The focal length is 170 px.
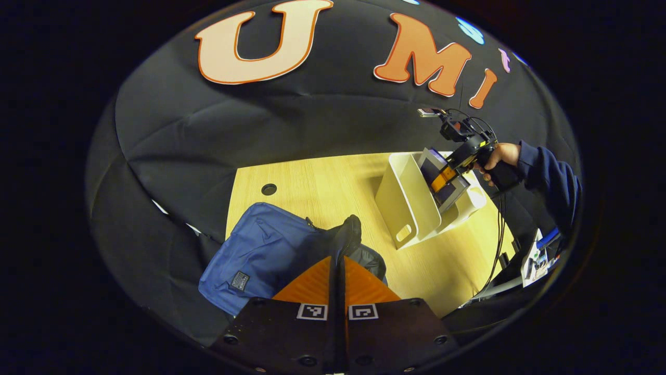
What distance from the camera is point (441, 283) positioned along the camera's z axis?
369 mm

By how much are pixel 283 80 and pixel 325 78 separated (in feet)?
0.361

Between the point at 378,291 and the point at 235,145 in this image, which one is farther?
the point at 235,145

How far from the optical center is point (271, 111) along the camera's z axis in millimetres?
405

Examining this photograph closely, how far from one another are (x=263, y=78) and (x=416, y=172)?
51.8 centimetres

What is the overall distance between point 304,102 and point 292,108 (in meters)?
0.040

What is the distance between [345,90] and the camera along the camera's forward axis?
0.385m

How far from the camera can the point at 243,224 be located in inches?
13.84

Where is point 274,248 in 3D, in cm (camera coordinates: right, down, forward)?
(-12.9, 14.5, 34.4)

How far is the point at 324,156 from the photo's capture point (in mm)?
681

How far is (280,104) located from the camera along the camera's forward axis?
0.392 meters

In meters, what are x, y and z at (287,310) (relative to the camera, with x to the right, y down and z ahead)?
(-0.022, 0.067, 0.061)

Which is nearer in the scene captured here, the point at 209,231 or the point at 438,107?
the point at 438,107

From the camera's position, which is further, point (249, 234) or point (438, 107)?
point (438, 107)

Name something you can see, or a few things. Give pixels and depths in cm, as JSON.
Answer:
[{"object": "black-and-white square markers", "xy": [312, 311], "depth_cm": 6.2}, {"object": "blue fabric schoolbag", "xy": [260, 250], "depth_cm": 33.0}]

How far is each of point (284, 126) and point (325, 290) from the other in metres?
0.514

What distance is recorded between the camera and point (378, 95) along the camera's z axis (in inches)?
16.46

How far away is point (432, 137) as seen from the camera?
683mm
